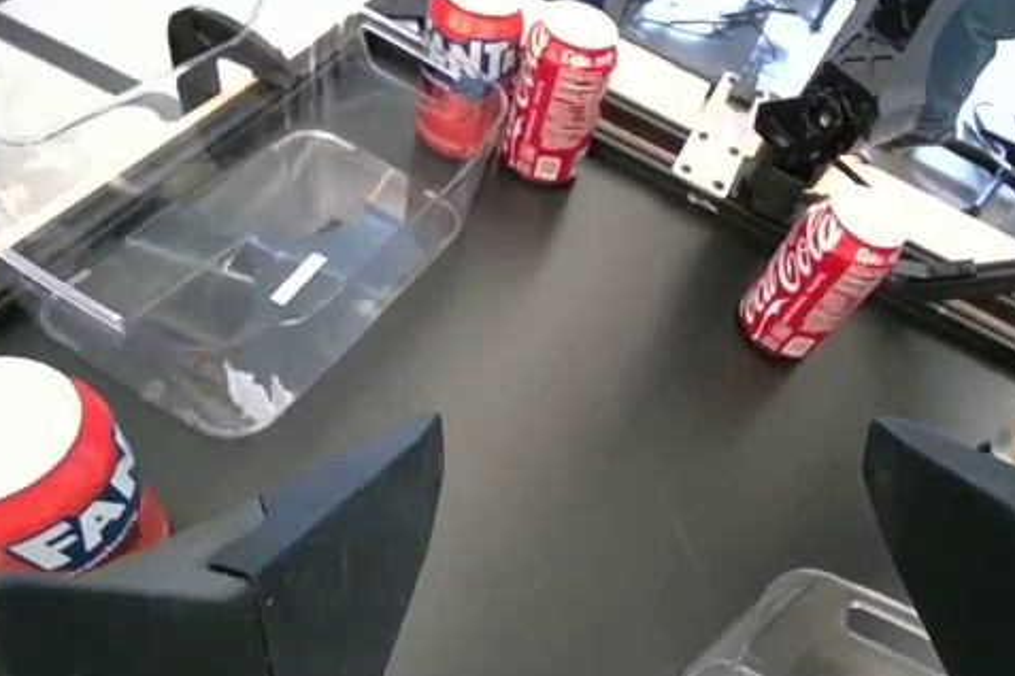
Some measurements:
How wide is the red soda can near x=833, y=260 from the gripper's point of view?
I'd estimate 6.4 cm.
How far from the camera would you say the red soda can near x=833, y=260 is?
Close to 42.8 cm.
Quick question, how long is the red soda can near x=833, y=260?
Around 12.5 cm, longest side.
